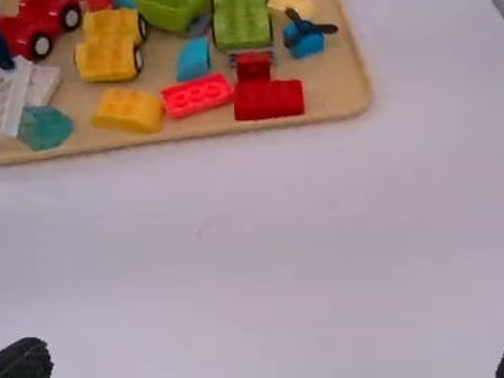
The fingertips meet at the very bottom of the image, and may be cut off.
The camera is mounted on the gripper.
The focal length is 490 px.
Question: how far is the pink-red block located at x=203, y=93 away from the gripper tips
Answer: around 39.3 cm

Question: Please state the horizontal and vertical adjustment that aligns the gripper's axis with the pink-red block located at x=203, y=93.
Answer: left by 7.0 cm; down by 5.1 cm

